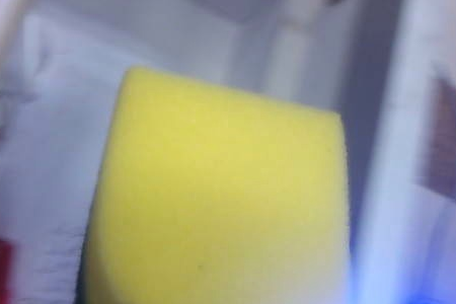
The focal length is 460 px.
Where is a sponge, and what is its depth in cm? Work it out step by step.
Pixel: (215, 226)
Edge pixels: (88, 224), (345, 276)
Apparent size = sqrt((345 - 88)**2 + (276 - 224)**2) = 262 px
Actual size ~ 6.5 cm
Depth = focal length * actual size / apparent size = 460 * 6.5 / 262 = 11.4 cm
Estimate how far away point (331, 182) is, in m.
0.128
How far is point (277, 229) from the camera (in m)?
0.114
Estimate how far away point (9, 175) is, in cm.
24.1
